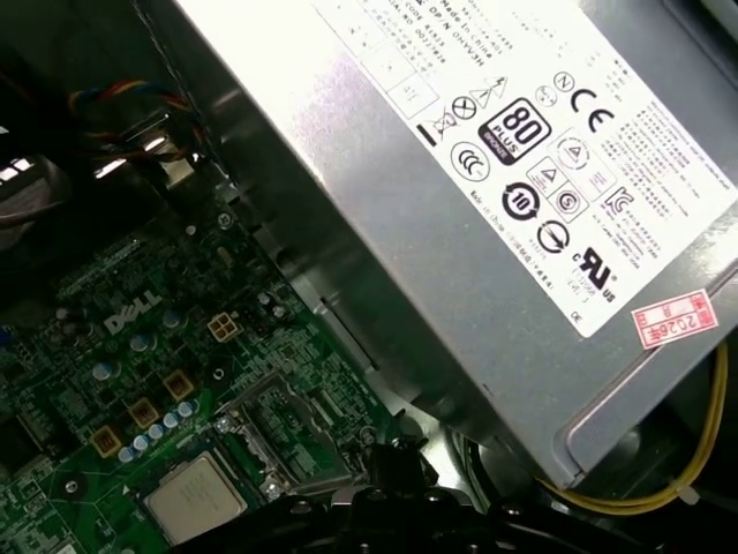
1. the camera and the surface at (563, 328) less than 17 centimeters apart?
yes
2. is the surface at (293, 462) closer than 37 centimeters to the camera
yes
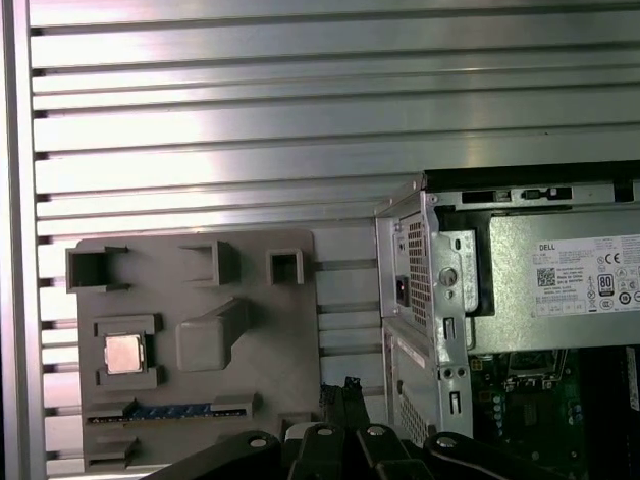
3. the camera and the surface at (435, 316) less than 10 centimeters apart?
no
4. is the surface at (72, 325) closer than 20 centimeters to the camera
no
